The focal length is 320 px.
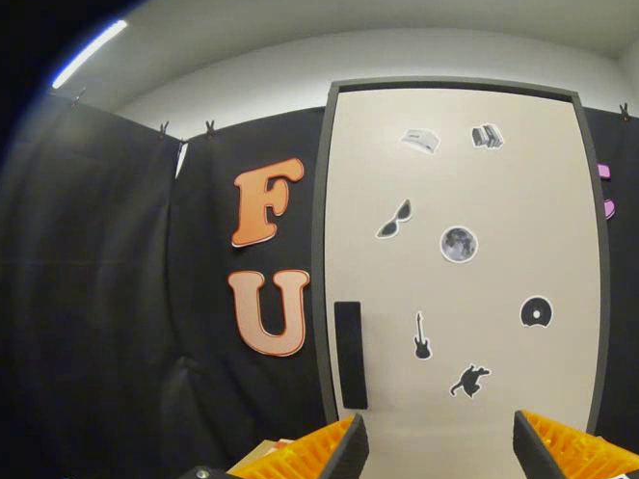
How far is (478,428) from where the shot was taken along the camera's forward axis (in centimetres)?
28.2

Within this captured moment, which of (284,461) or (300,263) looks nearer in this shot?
(284,461)

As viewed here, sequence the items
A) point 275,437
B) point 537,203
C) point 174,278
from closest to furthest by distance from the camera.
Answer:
point 537,203 < point 275,437 < point 174,278

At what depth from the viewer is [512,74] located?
3.508 feet

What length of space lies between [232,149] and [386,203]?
0.97 metres

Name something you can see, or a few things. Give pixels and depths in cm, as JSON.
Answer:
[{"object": "dark handle", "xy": [350, 354], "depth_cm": 33.3}]

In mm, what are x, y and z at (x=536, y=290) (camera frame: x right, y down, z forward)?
(244, 62, 294)

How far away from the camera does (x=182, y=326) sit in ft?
3.29

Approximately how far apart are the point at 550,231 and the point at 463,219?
11.2 centimetres

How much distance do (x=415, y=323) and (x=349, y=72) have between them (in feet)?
4.39

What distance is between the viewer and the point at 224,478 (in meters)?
0.07

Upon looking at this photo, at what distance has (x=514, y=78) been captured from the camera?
1.06 metres

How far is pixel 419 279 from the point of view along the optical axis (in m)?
0.34

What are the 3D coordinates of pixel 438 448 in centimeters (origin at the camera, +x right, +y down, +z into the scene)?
(12.6, 30.1, 29.4)

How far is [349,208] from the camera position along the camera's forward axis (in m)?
0.38

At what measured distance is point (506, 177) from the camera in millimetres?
330

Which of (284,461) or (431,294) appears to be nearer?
(284,461)

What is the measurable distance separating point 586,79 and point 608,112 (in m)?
0.35
